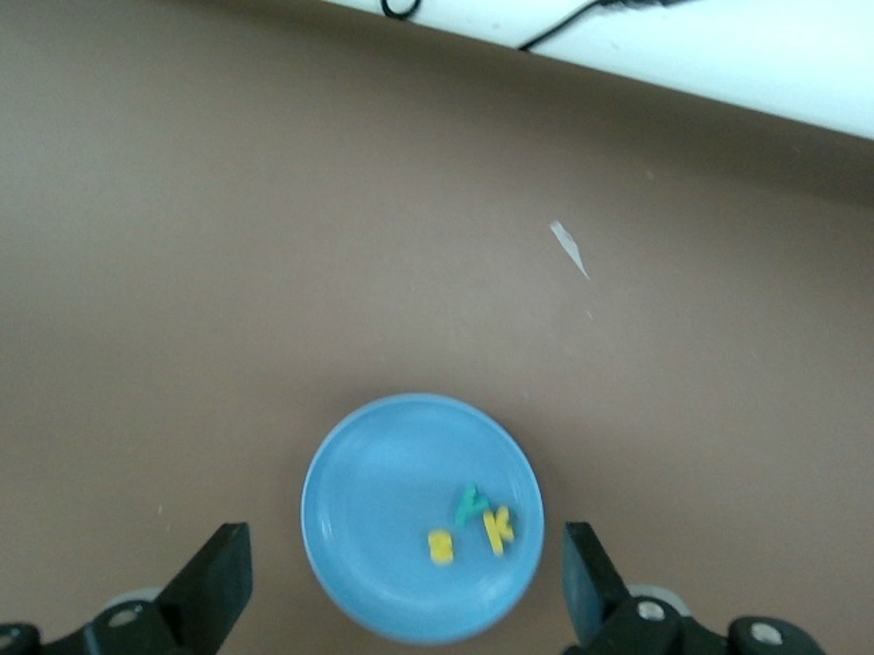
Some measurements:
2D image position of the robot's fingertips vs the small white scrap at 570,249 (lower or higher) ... lower
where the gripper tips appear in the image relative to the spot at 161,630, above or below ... above
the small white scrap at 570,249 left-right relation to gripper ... right
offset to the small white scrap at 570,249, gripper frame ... right: 11.8 cm, up: 10.8 cm, forward: 29.1 cm
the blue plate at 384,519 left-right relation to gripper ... left
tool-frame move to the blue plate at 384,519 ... left: 3.8 cm, down: 11.9 cm, forward: 27.2 cm
